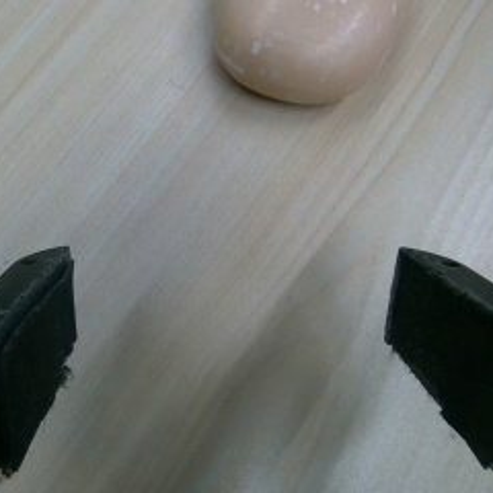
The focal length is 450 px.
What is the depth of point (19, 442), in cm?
7.1
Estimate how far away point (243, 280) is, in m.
0.132
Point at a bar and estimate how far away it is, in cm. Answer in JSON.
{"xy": [305, 42], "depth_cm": 12.2}
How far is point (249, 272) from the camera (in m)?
0.132
